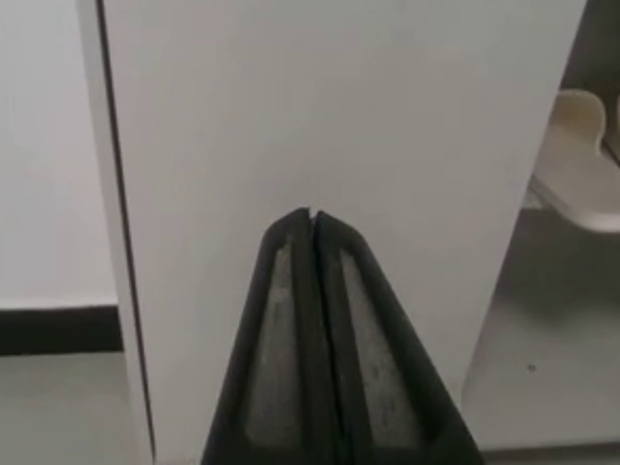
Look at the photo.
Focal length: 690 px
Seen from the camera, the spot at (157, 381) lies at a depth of 48.7 cm.
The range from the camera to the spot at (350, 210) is 42.9 cm.
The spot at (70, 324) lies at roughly 80.8 cm from the camera.
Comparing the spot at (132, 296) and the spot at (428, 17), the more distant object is the spot at (132, 296).
